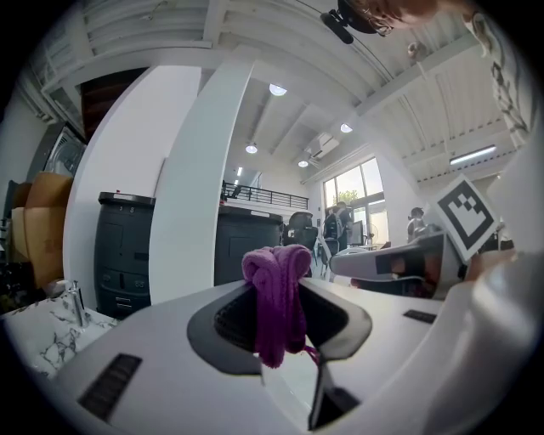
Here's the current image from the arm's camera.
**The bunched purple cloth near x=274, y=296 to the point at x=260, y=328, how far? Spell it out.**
thirty-four millimetres

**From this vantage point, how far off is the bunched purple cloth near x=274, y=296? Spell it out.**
eighty-five millimetres

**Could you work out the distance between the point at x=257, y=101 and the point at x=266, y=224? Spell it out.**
five thousand six hundred forty-five millimetres

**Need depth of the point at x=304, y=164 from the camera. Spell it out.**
six thousand one hundred ninety-nine millimetres

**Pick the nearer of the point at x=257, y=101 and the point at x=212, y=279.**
the point at x=212, y=279

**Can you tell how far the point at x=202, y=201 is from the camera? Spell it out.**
three hundred ninety-nine millimetres

